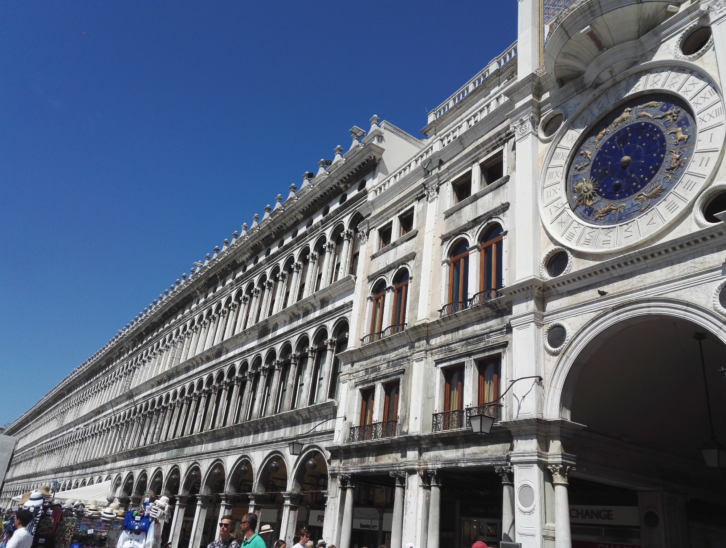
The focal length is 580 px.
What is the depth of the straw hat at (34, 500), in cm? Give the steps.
Edge pixels: (23, 503), (43, 503)
Actual size ≈ 34.3 cm
Size in the image = 43 - 23 = 20 px
Depth = focal length * actual size / size in the image = 580 * 34.3 / 20 = 994.7 cm
